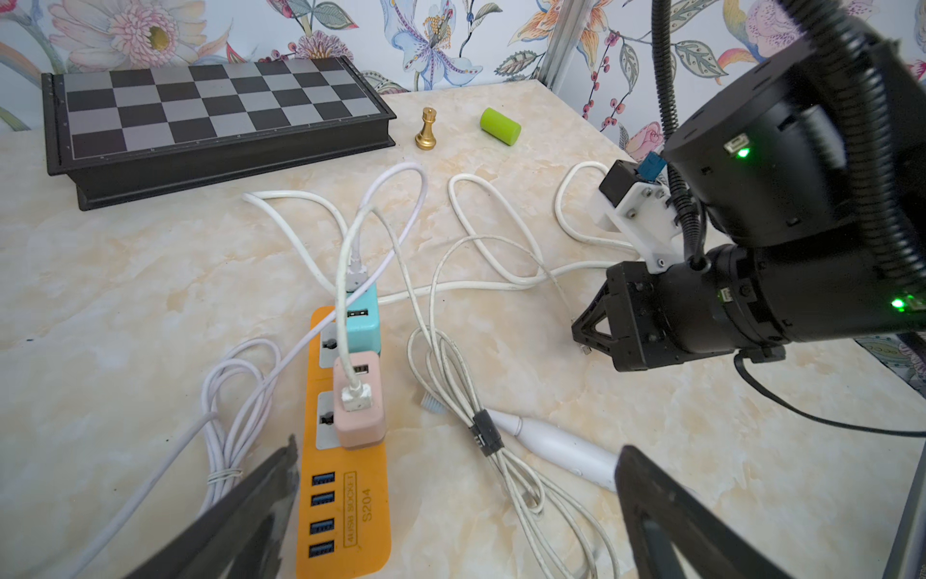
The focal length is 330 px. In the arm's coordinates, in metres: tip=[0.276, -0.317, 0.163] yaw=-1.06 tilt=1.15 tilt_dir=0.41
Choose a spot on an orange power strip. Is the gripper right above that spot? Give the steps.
Orange power strip: at (345, 533)
Where the gripper would land: (410, 517)
Gap right in the picture ≈ -0.037 m
Gap up in the picture ≈ -0.009 m
Picture right, in the arm's axes = (cos(yaw), sin(yaw)) = (cos(-1.06), sin(-1.06)) = (0.489, -0.872)
Picture up, in the arm's axes = (-sin(yaw), cos(yaw)) = (0.872, 0.489)
Move = gap right × picture right + gap up × picture up = -0.037 × (0.489, -0.872) + (-0.009) × (0.872, 0.489) = (-0.026, 0.028) m
Target = tip + move = (0.276, -0.317) + (-0.026, 0.028) = (0.250, -0.289) m
Distance to move = √((-0.026)² + 0.028²) = 0.038 m
Lined up (within 0.02 m)? 0.038 ≥ 0.02, so no
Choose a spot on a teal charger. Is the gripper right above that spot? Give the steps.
Teal charger: at (364, 340)
Where the gripper would land: (410, 517)
Gap right in the picture ≈ -0.041 m
Gap up in the picture ≈ 0.082 m
Picture right, in the arm's axes = (cos(yaw), sin(yaw)) = (cos(-1.06), sin(-1.06)) = (0.489, -0.872)
Picture up, in the arm's axes = (-sin(yaw), cos(yaw)) = (0.872, 0.489)
Move = gap right × picture right + gap up × picture up = -0.041 × (0.489, -0.872) + 0.082 × (0.872, 0.489) = (0.051, 0.076) m
Target = tip + move = (0.276, -0.317) + (0.051, 0.076) = (0.327, -0.241) m
Distance to move = √(0.051² + 0.076²) = 0.092 m
Lined up (within 0.02 m)? 0.092 ≥ 0.02, so no
